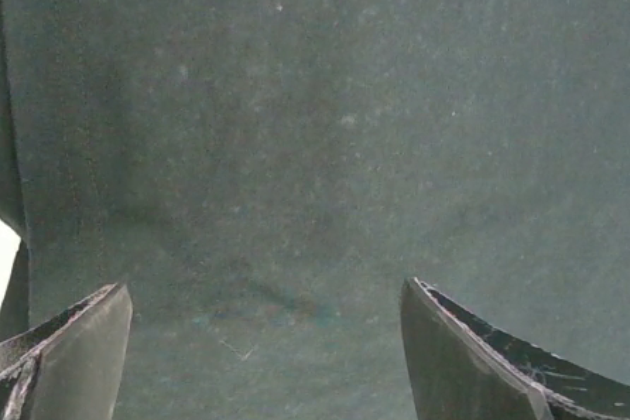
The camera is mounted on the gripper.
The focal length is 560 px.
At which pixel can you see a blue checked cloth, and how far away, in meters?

The camera can't see the blue checked cloth from here.

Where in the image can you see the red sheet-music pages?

No red sheet-music pages in view, so I can't say.

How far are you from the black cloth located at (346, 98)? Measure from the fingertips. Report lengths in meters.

About 0.096 meters.

